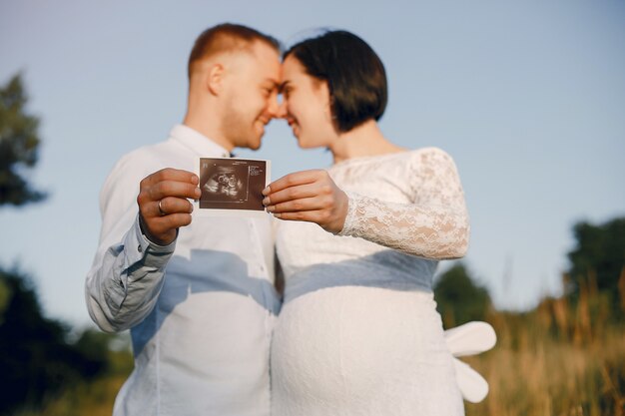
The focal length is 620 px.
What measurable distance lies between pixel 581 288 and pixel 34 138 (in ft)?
55.9

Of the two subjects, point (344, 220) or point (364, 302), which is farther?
point (364, 302)

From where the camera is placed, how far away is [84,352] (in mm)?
13109

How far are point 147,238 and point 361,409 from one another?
49.5 inches

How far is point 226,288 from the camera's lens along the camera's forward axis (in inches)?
124

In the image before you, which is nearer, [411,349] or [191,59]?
[411,349]

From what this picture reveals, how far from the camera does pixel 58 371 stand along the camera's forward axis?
12375 millimetres

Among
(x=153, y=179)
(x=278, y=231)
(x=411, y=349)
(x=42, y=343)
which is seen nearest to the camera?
(x=153, y=179)

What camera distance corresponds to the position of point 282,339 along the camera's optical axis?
308cm

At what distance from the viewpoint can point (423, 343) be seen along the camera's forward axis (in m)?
2.92

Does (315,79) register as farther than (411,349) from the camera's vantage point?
Yes

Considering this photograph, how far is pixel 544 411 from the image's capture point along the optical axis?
4.89 m

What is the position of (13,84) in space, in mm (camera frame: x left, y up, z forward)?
(8999, 3726, 18562)

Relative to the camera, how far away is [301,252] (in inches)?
130

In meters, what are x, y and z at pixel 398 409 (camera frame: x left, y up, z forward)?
(-0.39, -0.90, 2.76)

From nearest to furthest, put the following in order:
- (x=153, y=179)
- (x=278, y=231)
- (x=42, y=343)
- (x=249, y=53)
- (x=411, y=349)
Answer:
(x=153, y=179) → (x=411, y=349) → (x=278, y=231) → (x=249, y=53) → (x=42, y=343)

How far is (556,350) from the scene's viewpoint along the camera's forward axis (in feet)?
20.2

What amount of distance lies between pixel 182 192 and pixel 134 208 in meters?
0.79

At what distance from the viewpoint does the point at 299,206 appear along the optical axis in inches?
86.5

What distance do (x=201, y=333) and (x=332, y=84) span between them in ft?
5.25

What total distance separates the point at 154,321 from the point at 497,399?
356cm

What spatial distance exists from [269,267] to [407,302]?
2.89ft

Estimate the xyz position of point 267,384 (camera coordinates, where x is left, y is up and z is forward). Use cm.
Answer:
(23, -91, 316)
